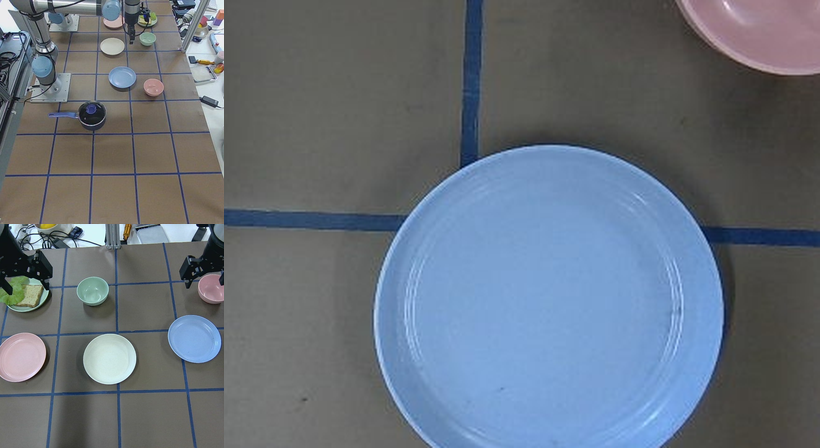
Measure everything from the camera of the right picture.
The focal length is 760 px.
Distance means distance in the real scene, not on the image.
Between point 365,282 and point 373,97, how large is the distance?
0.364 ft

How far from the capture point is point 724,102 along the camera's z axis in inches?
18.10

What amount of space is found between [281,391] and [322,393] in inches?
0.97

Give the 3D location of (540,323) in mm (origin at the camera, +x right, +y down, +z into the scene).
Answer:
(11, 60, 461)

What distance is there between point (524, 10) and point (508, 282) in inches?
6.32

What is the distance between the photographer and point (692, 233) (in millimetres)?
447

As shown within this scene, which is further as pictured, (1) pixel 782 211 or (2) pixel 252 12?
(1) pixel 782 211

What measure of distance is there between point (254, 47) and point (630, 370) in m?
0.295

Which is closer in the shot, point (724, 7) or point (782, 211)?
point (724, 7)

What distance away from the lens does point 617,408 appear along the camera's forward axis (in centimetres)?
47.1

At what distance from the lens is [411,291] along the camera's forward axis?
44.6 cm

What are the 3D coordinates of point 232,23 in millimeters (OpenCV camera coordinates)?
(-167, -116, 423)

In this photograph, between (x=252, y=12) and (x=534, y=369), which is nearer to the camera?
(x=252, y=12)

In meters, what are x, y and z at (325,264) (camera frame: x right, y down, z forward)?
(-0.117, 0.025, 0.446)

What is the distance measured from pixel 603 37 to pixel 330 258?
208mm

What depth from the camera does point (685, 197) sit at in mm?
465

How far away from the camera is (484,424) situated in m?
0.464

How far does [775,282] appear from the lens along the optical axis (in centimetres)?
47.7

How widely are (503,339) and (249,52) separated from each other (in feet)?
0.743

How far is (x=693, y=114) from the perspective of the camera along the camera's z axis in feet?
1.506

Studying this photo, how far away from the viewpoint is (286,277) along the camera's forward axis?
1.458ft
